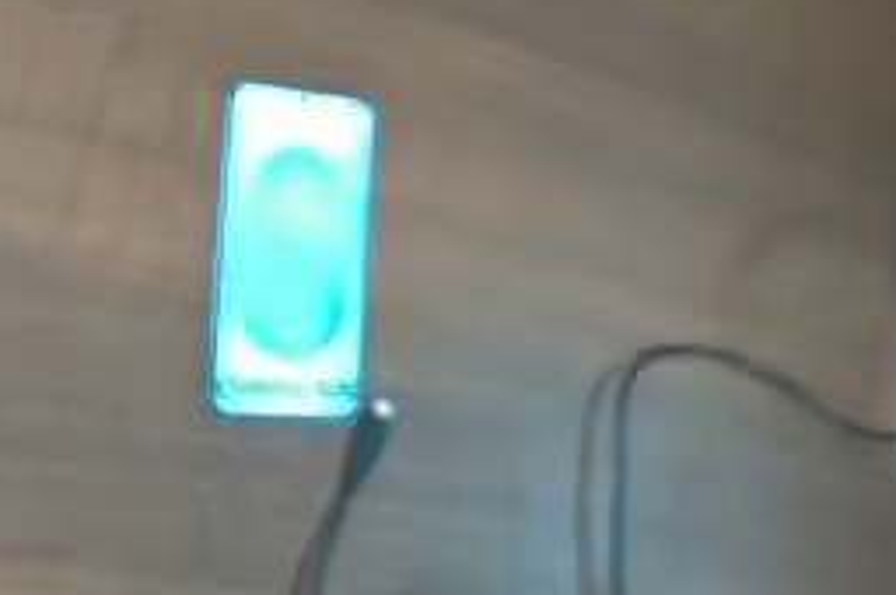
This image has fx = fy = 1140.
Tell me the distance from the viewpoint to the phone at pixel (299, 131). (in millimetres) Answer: 513
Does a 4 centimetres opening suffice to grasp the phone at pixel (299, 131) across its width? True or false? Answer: False
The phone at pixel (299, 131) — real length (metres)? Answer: 0.145
